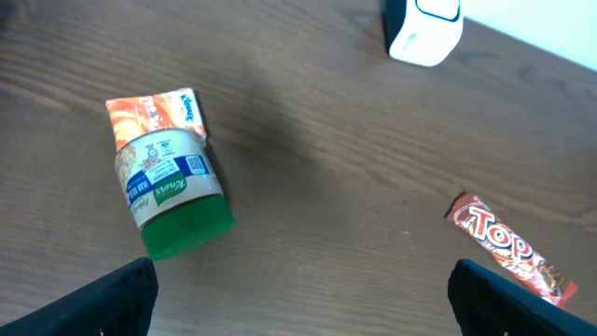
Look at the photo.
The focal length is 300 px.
What distance separates the surface at (51, 213) from the camera? Approximately 23.9 cm.
closer to camera: the surface at (568, 16) or the surface at (397, 275)? The surface at (397, 275).
Find the distance between the surface at (224, 202) and the camera. Approximately 23.9 cm.
